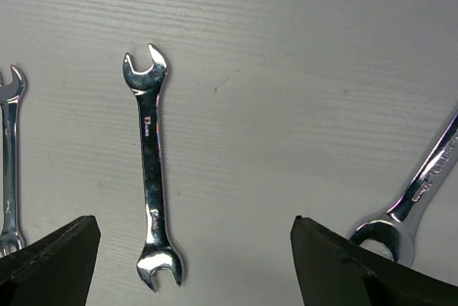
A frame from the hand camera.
Question: Looking at the image, how far left or right of the fingertips is the small wrench seen at <7, 160> (m)?
Answer: Best guess: 0.130 m left.

Question: In gripper-forward terms, how far away is the small wrench seen at <7, 160> from the tips (m)?
Answer: About 0.099 m, forward only.

Question: What lateral offset separates the mid-size wrench seen at <152, 168> from the gripper's fingertips (m)?
Answer: About 0.026 m left, I think.

Question: Tell me the along-axis distance from the gripper's tips to the mid-size wrench seen at <152, 168>. In m, please.
Answer: Around 0.081 m to go.

Question: my fingertips and the longer wrench seen at <445, 148>: how far apart (m)?
Answer: I'd put it at 0.156 m.

